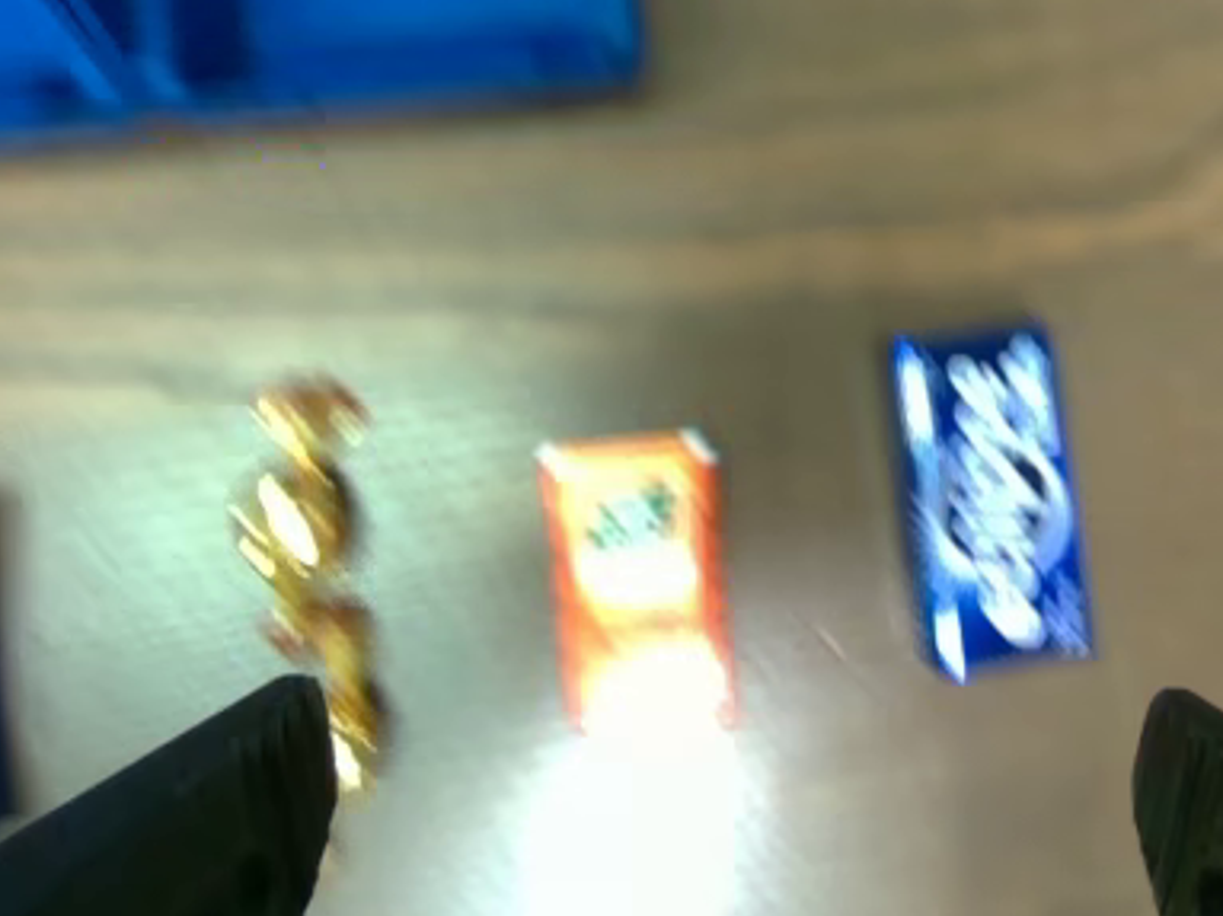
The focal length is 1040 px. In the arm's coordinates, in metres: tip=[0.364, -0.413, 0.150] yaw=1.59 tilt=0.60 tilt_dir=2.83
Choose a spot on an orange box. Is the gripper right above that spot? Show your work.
Orange box: pixel (630, 496)
Spot straight below the gripper: (620, 583)
Error right in the image ≈ 0.001 m
Error up in the image ≈ 0.020 m
Image right, in the arm's axes = (cos(yaw), sin(yaw)) = (cos(1.59), sin(1.59)) = (-0.019, 1.000)
Image up, in the arm's axes = (-sin(yaw), cos(yaw)) = (-1.000, -0.019)
Move = error right × image right + error up × image up = 0.001 × (-0.019, 1.000) + 0.020 × (-1.000, -0.019) = (-0.020, 0.001) m
Target = tip + move = (0.364, -0.413) + (-0.020, 0.001) = (0.344, -0.412) m
Distance to move = √((-0.020)² + 0.001²) = 0.02002 m
Lined up (within 0.02 m)? 0.02002 ≥ 0.02, so no
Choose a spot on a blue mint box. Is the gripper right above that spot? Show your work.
Blue mint box: pixel (994, 512)
Spot straight below the gripper: (620, 583)
Error right in the image ≈ 0.083 m
Error up in the image ≈ 0.017 m
Image right, in the arm's axes = (cos(yaw), sin(yaw)) = (cos(1.59), sin(1.59)) = (-0.019, 1.000)
Image up, in the arm's axes = (-sin(yaw), cos(yaw)) = (-1.000, -0.019)
Move = error right × image right + error up × image up = 0.083 × (-0.019, 1.000) + 0.017 × (-1.000, -0.019) = (-0.019, 0.083) m
Target = tip + move = (0.364, -0.413) + (-0.019, 0.083) = (0.345, -0.330) m
Distance to move = √((-0.019)² + 0.083²) = 0.085 m
Lined up (within 0.02 m)? 0.085 ≥ 0.02, so no
